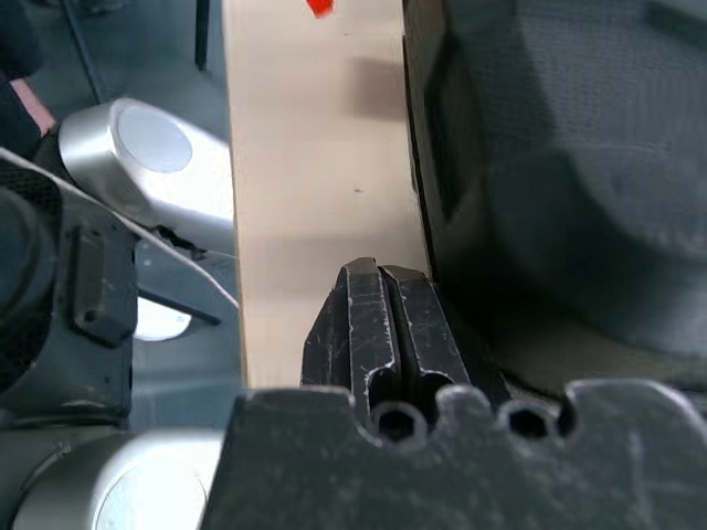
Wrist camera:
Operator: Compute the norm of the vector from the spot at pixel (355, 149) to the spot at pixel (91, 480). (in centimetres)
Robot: 19.9
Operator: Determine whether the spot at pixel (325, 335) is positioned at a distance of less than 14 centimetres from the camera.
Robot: Yes
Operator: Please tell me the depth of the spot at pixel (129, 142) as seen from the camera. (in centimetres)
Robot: 31.8
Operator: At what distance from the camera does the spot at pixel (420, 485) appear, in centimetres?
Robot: 4.2
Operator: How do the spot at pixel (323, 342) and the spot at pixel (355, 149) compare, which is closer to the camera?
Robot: spot at pixel (323, 342)
